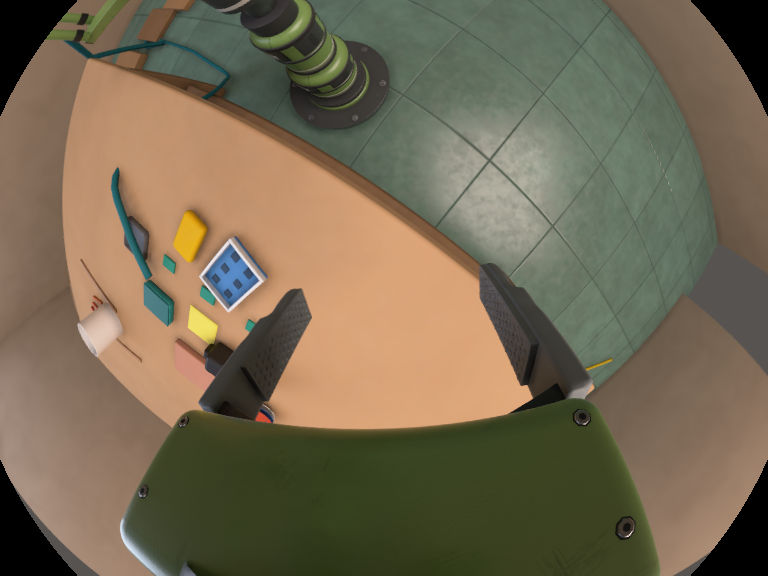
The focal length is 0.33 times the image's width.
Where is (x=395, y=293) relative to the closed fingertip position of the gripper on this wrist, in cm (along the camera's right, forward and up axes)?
(1.4, 23.8, -0.5)

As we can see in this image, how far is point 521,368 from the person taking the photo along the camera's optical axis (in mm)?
80

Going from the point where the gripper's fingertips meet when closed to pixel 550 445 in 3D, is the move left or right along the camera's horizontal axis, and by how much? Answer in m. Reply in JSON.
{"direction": "right", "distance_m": 0.026}

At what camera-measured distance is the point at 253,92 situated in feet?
2.68

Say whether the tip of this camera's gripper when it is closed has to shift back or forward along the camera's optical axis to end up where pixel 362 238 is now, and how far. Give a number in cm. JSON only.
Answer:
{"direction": "forward", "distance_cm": 20.2}

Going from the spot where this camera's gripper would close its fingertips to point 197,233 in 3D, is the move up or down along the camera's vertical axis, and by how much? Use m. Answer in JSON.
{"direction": "up", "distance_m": 0.094}

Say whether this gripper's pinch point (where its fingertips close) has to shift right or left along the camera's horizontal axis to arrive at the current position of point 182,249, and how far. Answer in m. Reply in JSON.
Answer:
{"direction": "left", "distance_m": 0.367}

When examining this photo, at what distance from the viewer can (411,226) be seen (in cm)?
34.9

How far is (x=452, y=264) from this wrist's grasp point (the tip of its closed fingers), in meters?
0.23

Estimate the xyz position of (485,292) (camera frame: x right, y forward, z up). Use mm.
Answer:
(54, 128, -2)

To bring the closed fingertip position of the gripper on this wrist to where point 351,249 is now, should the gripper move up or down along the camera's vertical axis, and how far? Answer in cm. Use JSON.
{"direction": "up", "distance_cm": 5.8}

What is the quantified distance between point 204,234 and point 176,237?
7.1 centimetres

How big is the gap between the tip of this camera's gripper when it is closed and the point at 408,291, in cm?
23.7

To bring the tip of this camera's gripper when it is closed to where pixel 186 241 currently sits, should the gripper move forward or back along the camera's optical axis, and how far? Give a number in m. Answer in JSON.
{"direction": "forward", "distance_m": 0.199}

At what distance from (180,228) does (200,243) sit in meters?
0.05

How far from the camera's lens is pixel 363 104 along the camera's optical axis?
812 mm

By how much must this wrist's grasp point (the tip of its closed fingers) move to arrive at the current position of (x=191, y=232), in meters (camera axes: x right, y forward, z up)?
(-0.330, 0.191, 0.097)

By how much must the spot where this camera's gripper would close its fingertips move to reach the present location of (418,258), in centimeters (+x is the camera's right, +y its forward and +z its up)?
(4.6, 20.9, 4.5)

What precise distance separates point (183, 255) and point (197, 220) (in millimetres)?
79

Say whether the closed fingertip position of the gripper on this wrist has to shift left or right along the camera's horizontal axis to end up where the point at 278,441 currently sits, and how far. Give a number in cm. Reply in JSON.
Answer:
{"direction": "left", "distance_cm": 2.5}
